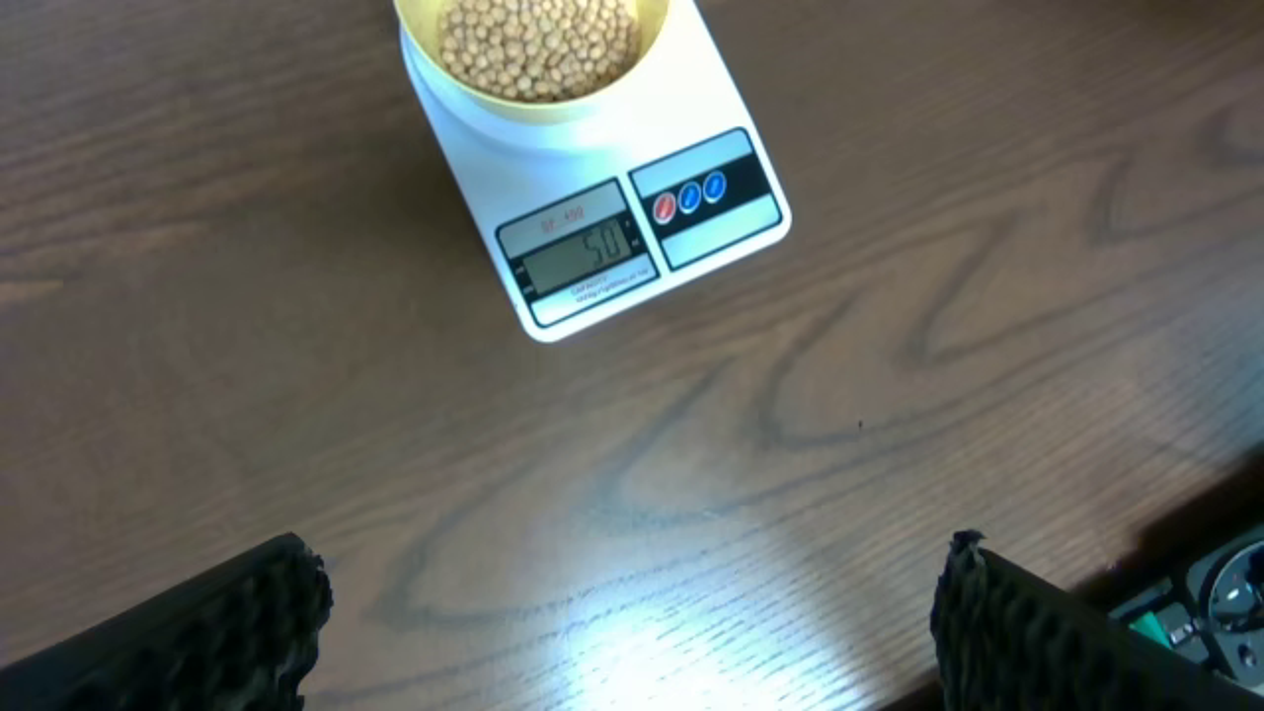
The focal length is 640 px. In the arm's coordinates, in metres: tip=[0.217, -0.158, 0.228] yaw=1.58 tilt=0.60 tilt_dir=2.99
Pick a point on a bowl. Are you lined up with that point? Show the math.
Bowl: at (567, 109)
Going straight down, the gripper lands at: (584, 484)
Gap right in the picture ≈ -0.013 m
Gap up in the picture ≈ 0.162 m
Picture right, in the arm's axes = (cos(yaw), sin(yaw)) = (cos(1.58), sin(1.58)) = (-0.009, 1.000)
Picture up, in the arm's axes = (-sin(yaw), cos(yaw)) = (-1.000, -0.009)
Move = gap right · picture right + gap up · picture up = -0.013 · (-0.009, 1.000) + 0.162 · (-1.000, -0.009) = (-0.162, -0.014) m
Goal = tip + move = (0.217, -0.158) + (-0.162, -0.014) = (0.055, -0.172) m
Distance to move = √((-0.162)² + (-0.014)²) = 0.163 m
Lined up (within 0.02 m)? 0.163 ≥ 0.02, so no
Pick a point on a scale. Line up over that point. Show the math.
Scale: at (625, 198)
Going straight down, the gripper lands at: (584, 484)
Gap right in the picture ≈ 0.017 m
Gap up in the picture ≈ 0.143 m
Picture right, in the arm's axes = (cos(yaw), sin(yaw)) = (cos(1.58), sin(1.58)) = (-0.009, 1.000)
Picture up, in the arm's axes = (-sin(yaw), cos(yaw)) = (-1.000, -0.009)
Move = gap right · picture right + gap up · picture up = 0.017 · (-0.009, 1.000) + 0.143 · (-1.000, -0.009) = (-0.143, 0.016) m
Goal = tip + move = (0.217, -0.158) + (-0.143, 0.016) = (0.074, -0.142) m
Distance to move = √((-0.143)² + 0.016²) = 0.144 m
Lined up before the move (within 0.02 m)? 0.144 ≥ 0.02, so no
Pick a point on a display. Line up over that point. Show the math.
Display: at (595, 247)
Going straight down, the gripper lands at: (584, 484)
Gap right in the picture ≈ 0.003 m
Gap up in the picture ≈ 0.118 m
Picture right, in the arm's axes = (cos(yaw), sin(yaw)) = (cos(1.58), sin(1.58)) = (-0.009, 1.000)
Picture up, in the arm's axes = (-sin(yaw), cos(yaw)) = (-1.000, -0.009)
Move = gap right · picture right + gap up · picture up = 0.003 · (-0.009, 1.000) + 0.118 · (-1.000, -0.009) = (-0.118, 0.002) m
Goal = tip + move = (0.217, -0.158) + (-0.118, 0.002) = (0.099, -0.156) m
Distance to move = √((-0.118)² + 0.002²) = 0.118 m
Lined up before the move (within 0.02 m)? 0.118 ≥ 0.02, so no
